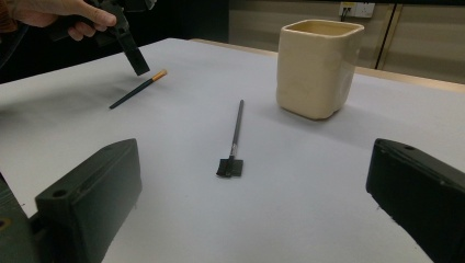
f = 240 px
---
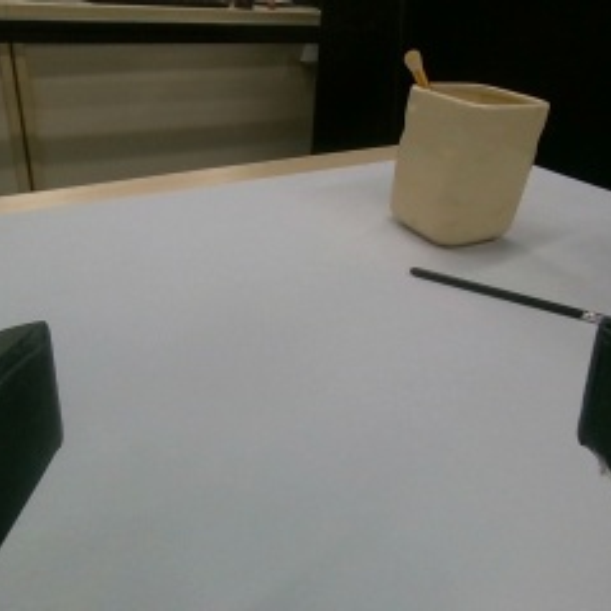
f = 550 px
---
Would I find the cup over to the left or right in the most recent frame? right
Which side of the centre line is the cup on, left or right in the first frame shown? right
